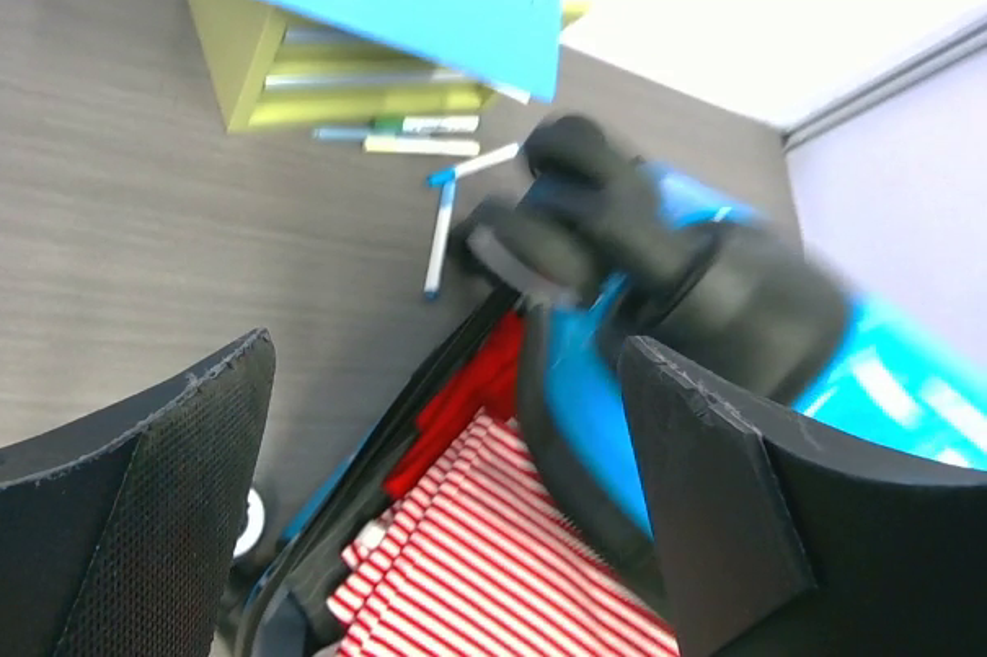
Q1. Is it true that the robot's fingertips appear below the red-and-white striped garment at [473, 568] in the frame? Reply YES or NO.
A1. NO.

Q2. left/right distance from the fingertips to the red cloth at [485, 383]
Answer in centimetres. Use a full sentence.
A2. The arm's lateral step to align the jaws with the red cloth at [485, 383] is 1.9 centimetres to the right.

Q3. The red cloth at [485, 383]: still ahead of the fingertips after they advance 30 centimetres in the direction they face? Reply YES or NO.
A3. NO

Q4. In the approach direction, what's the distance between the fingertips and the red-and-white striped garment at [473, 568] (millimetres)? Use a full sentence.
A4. The remaining forward travel before the fingers are even with the red-and-white striped garment at [473, 568] is 33 millimetres.

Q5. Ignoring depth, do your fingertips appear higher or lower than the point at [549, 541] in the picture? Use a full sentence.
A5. In the picture, the fingertips appear higher than the point at [549, 541].

